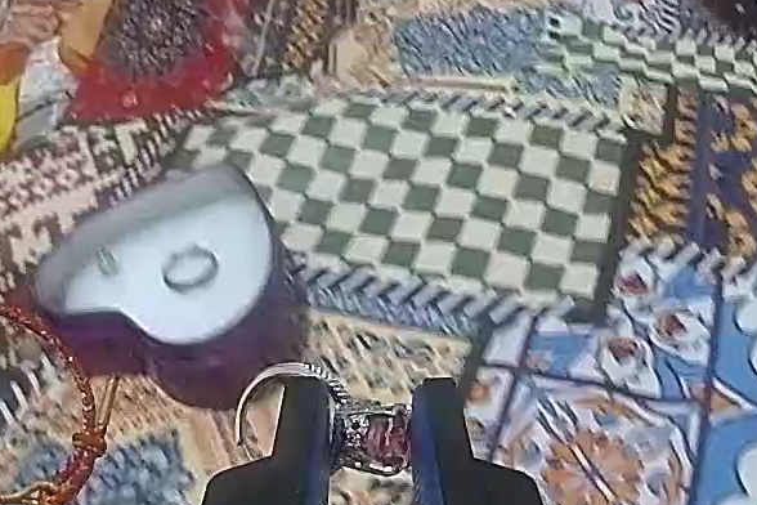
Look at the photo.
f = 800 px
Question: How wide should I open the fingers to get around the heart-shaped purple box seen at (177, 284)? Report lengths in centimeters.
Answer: 9.1 cm

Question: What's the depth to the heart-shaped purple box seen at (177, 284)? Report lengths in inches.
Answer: 11.6 in

